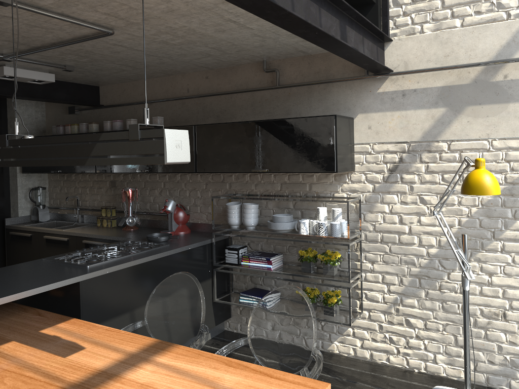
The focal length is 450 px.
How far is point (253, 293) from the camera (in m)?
3.844
